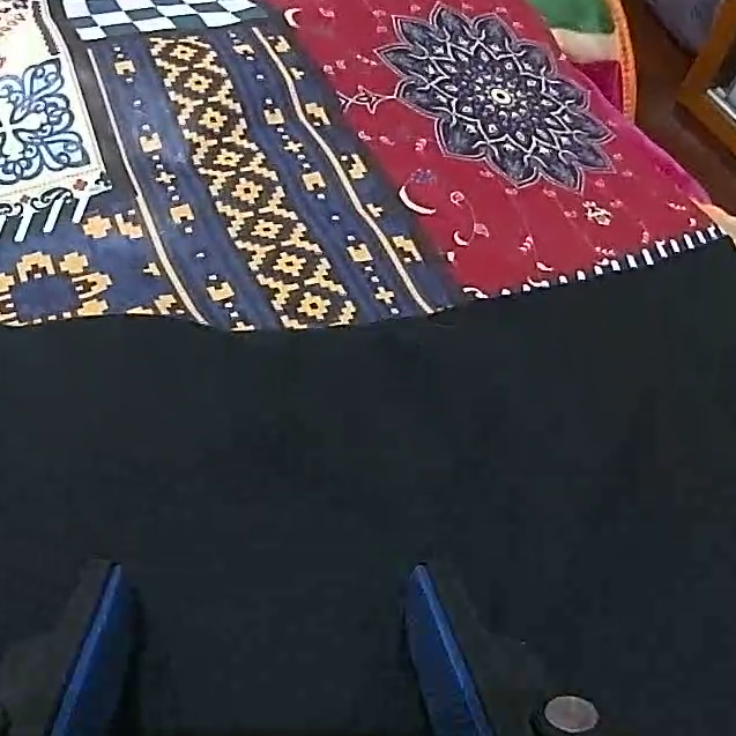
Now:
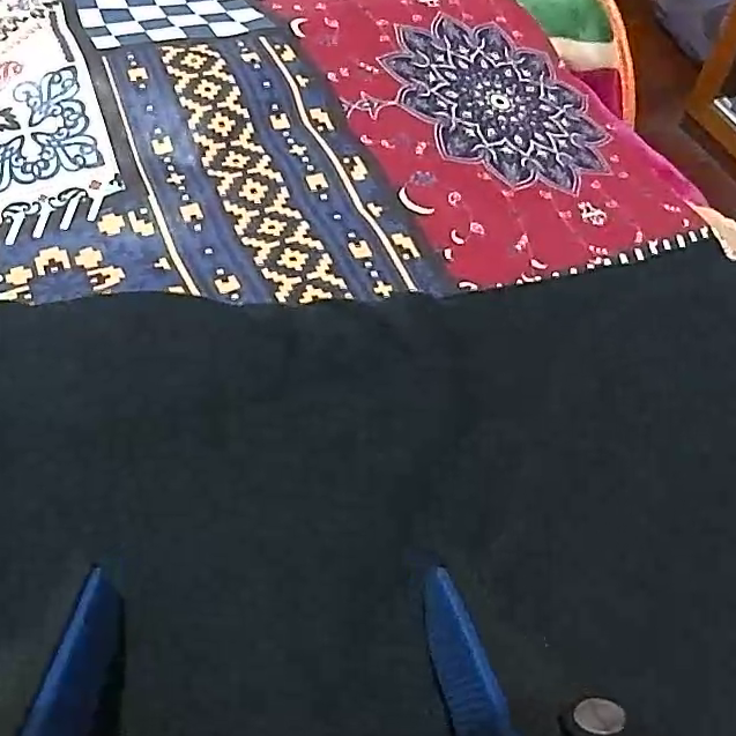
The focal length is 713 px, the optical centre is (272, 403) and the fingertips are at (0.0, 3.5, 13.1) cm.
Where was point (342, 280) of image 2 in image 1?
[341, 286]
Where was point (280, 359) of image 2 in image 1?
[287, 376]
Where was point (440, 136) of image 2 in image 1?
[441, 132]
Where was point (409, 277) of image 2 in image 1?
[411, 283]
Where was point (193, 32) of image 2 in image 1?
[183, 23]
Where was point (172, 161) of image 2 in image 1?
[161, 159]
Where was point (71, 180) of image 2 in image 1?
[54, 180]
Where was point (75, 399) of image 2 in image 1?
[68, 415]
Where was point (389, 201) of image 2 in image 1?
[389, 201]
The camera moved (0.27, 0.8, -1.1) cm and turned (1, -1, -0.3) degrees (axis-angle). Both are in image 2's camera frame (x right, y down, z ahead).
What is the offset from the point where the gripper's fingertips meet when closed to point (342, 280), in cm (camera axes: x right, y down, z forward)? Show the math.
Same point in image 1: (341, 286)
Lens distortion: small
With the camera's turn undone = (341, 286) rotated by (-1, 1, 0.3) degrees = (354, 299)
Parallax in y = 299 - 280 = 19 px
Pixels from centre = 299 - 403 = -104 px
Depth = (focal length · move down - pixels from centre · move ahead) / parallax = (713 · 0.8 - (-104) · (-1.1)) / 19 = (570.4 - 114.4) / 19 = 456 / 19 = 24.0 cm
Right of the camera = (x - centre x) · depth / focal length = (342 - 272) · 24.0 / 713 = 2.4 cm
Down from the camera = (y - centre y) · depth / focal length = (280 - 403) · 24.0 / 713 = -4.1 cm
Offset = (right, down, depth) - fingertips = (2.4, -4.1, 24.0) - (0.0, 3.5, 13.1) = (2.4, -7.6, 10.9) cm
Between the fingers? no
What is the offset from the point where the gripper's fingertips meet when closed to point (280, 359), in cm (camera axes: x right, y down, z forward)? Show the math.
Same point in image 1: (287, 376)
Lens distortion: small
With the camera's turn undone = (287, 376) rotated by (-1, 1, 0.3) degrees = (300, 389)
Parallax in y = 389 - 359 = 30 px
Pixels from centre = 389 - 403 = -14 px
Depth = (focal length · move down - pixels from centre · move ahead) / parallax = (713 · 0.8 - (-14) · (-1.1)) / 30 = (570.4 - 15.4) / 30 = 555 / 30 = 18.5 cm
Right of the camera = (x - centre x) · depth / focal length = (280 - 272) · 18.5 / 713 = 0.2 cm
Down from the camera = (y - centre y) · depth / focal length = (359 - 403) · 18.5 / 713 = -1.1 cm
Offset = (right, down, depth) - fingertips = (0.2, -1.1, 18.5) - (0.0, 3.5, 13.1) = (0.2, -4.6, 5.4) cm
Between the fingers? no
